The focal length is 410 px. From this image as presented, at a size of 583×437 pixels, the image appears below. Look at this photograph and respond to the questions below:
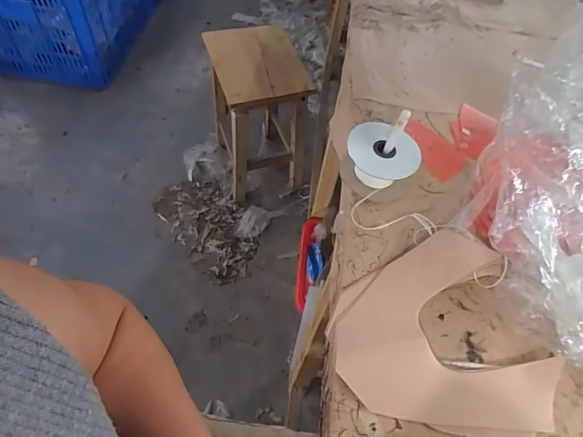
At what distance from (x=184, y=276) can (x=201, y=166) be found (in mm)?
401

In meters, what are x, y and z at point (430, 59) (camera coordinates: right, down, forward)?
(0.241, -0.277, 0.704)

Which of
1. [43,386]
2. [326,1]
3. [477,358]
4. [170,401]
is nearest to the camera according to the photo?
[43,386]

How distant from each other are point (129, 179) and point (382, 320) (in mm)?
1211

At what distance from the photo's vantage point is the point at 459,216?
19.80 inches

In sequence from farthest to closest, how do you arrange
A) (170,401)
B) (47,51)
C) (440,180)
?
(47,51), (440,180), (170,401)

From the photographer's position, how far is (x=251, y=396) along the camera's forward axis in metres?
1.095

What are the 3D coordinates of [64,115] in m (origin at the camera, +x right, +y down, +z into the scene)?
(-0.821, -0.373, 1.543)

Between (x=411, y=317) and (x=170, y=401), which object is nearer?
(x=170, y=401)

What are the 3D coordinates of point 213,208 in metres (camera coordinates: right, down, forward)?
(-0.253, -0.033, 1.372)

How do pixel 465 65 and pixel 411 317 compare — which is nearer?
pixel 411 317

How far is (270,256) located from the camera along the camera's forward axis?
4.288 ft

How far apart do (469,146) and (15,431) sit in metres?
0.582

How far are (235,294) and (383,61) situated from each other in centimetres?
79.1

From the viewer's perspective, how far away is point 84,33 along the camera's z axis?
1456 mm

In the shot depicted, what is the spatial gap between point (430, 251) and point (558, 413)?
20.0cm

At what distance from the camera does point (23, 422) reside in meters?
0.216

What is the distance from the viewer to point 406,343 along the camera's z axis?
41.3 centimetres

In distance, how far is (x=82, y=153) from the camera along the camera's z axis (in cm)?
146.3

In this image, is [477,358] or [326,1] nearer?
[477,358]

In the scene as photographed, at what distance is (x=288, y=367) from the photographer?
1.110m

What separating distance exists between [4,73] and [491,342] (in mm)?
1937

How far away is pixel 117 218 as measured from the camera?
4.426ft
